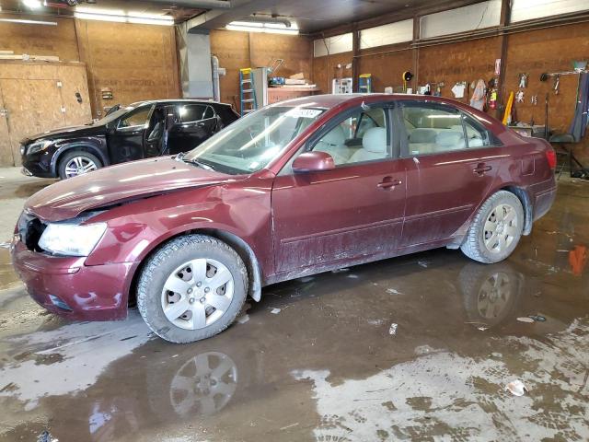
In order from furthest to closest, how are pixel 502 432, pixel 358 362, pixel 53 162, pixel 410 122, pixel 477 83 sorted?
pixel 477 83 > pixel 53 162 > pixel 410 122 > pixel 358 362 > pixel 502 432

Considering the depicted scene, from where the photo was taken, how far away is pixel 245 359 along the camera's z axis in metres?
2.52

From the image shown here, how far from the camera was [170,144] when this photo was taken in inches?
296

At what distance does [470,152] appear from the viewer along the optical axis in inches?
141

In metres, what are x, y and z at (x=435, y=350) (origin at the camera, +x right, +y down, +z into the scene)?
(0.84, 0.77, 2.59)

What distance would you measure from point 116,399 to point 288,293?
150 centimetres

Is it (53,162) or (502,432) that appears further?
(53,162)

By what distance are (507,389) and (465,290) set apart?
4.04 ft

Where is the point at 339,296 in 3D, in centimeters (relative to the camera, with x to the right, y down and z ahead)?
(34, 58, 331)

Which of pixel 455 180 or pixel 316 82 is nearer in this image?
pixel 455 180

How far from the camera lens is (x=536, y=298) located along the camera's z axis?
327cm

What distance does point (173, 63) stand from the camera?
42.2ft

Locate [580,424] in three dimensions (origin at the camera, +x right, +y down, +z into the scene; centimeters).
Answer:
(131, 93, 199)

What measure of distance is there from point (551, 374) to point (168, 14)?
482 inches

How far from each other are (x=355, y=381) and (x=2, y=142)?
11381mm

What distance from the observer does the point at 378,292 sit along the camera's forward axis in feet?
11.1

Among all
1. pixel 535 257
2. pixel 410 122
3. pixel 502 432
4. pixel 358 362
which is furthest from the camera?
pixel 535 257

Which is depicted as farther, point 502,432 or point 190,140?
point 190,140

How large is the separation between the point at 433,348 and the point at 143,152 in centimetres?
637

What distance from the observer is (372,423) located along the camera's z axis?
2006mm

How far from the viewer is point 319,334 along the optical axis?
2.79 metres

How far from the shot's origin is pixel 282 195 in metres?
2.78

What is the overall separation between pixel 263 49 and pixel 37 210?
13.1 meters
